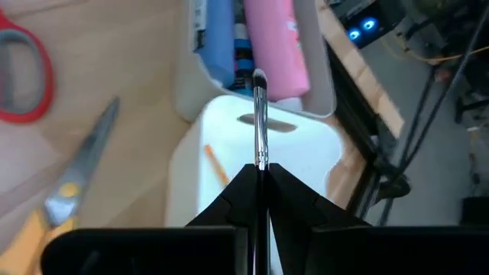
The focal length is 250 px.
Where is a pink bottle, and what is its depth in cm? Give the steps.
Location: (270, 17)
Endpoints: (253, 52), (300, 42)
Size in pixels = sqrt((300 - 253)^2 + (52 - 42)^2) = 48 px
True size: about 4.7 cm
Distance = focal length * true size / size in pixels = 250 * 4.7 / 48 = 24.5 cm
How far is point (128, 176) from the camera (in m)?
0.196
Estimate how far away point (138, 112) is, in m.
0.214
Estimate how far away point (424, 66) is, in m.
3.322
